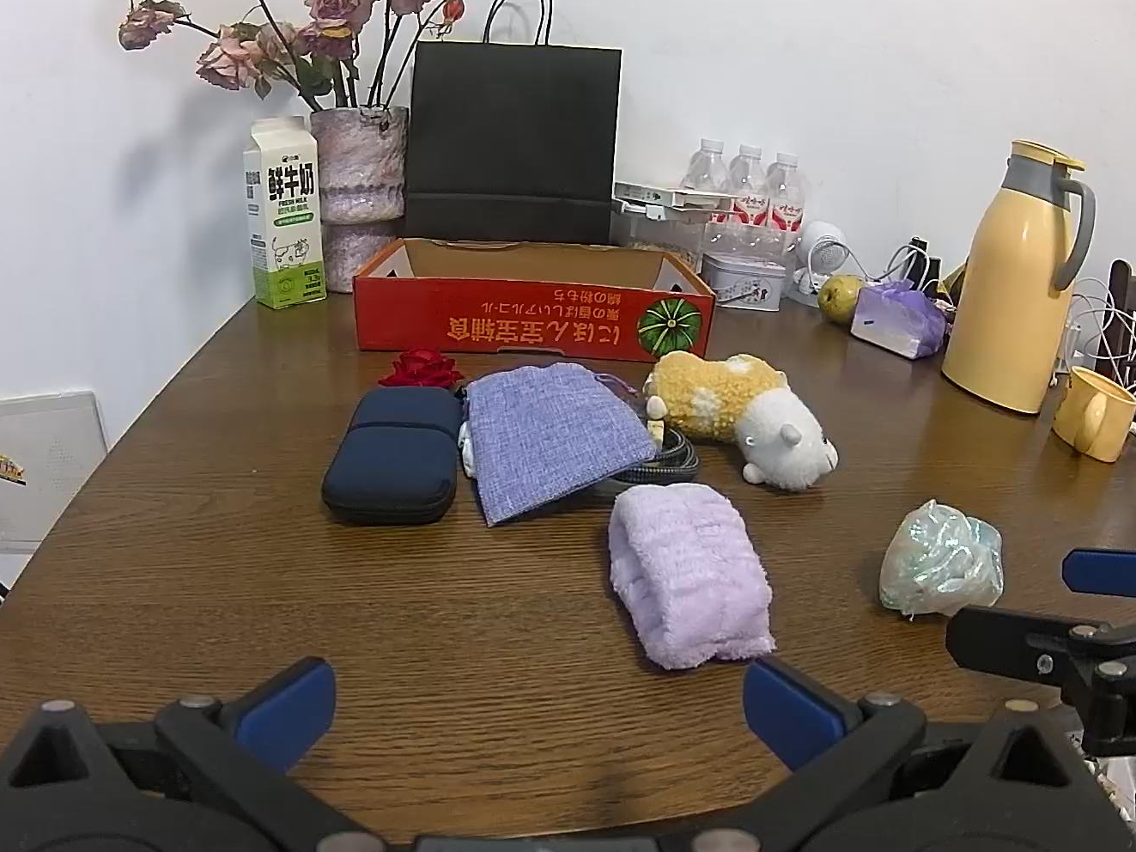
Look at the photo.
Centered and lined up on top of the lilac towel at (690, 582), would the black paper bag at (513, 128) extend past both ends of it?
Answer:
yes
If the wrist turned the camera toward the milk carton at (280, 155), would it be turning right or left?
Answer:
left
